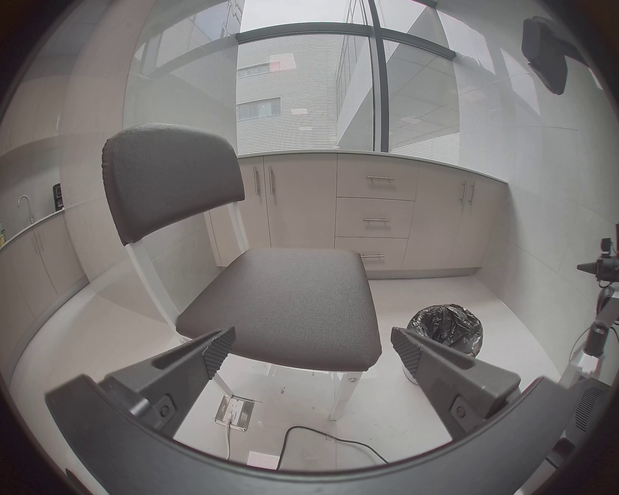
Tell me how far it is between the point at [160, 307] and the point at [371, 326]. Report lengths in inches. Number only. 15.3
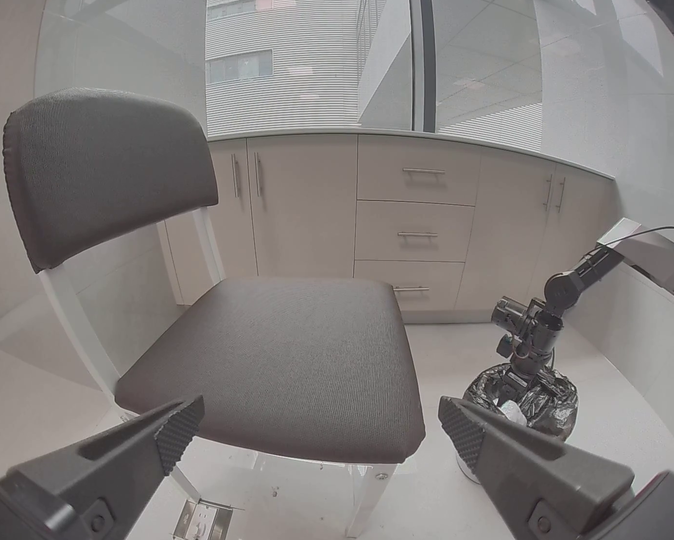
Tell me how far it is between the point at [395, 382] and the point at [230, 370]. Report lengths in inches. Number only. 7.7
